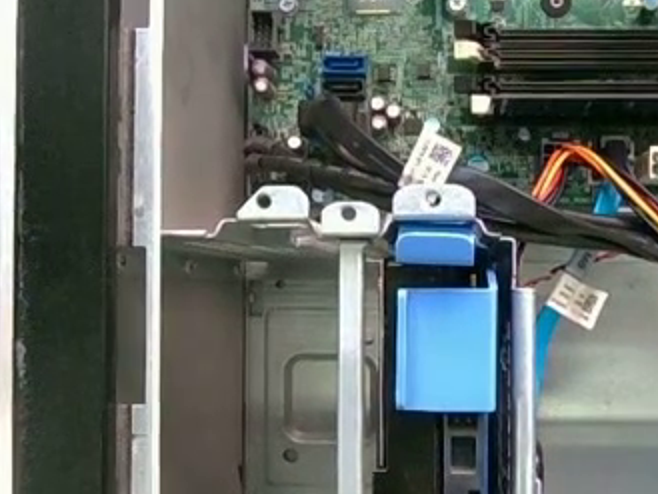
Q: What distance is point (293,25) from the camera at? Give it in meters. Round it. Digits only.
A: 0.32
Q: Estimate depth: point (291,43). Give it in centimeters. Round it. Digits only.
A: 32
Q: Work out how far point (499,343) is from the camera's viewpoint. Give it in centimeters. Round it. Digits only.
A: 17
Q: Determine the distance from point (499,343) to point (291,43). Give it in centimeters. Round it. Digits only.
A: 19
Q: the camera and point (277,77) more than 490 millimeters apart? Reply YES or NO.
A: NO.
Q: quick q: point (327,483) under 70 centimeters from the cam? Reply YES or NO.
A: YES.
